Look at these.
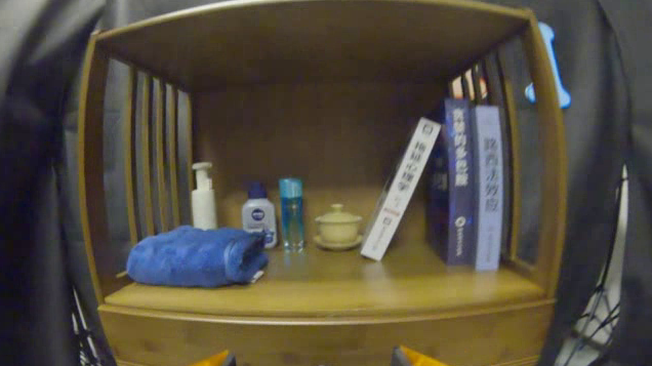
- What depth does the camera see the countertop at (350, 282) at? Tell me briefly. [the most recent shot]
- Estimated at 39.1 cm.
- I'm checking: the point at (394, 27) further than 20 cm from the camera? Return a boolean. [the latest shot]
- true
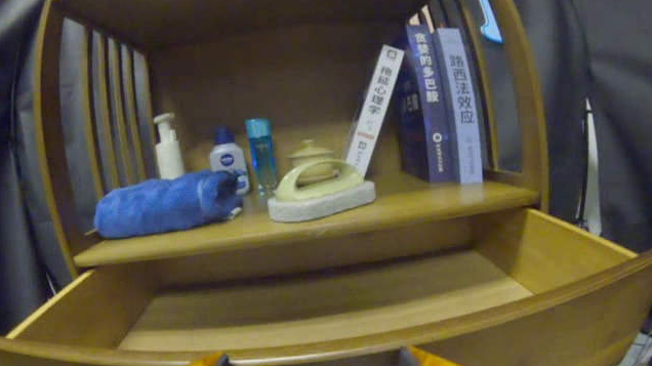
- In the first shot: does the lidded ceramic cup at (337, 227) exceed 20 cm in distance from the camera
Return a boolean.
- true
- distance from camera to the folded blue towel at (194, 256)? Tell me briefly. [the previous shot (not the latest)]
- The camera is 37.1 cm from the folded blue towel at (194, 256).
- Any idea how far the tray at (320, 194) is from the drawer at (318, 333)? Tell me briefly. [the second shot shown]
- About 16.3 cm.
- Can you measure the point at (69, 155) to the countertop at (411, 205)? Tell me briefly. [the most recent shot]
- About 75.3 cm.
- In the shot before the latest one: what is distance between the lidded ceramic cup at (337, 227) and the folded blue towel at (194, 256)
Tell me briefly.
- That's roughly 25.3 cm.
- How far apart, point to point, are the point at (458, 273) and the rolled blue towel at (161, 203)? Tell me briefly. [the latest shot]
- Looks like 36.9 cm.
